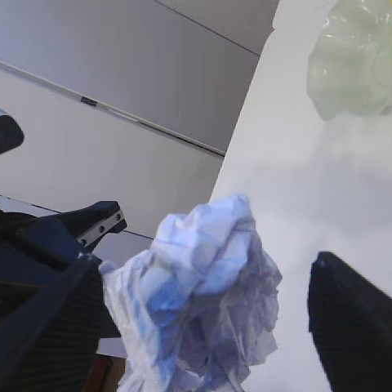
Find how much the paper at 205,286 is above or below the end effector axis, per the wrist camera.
3 mm down
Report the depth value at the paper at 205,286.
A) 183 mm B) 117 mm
B
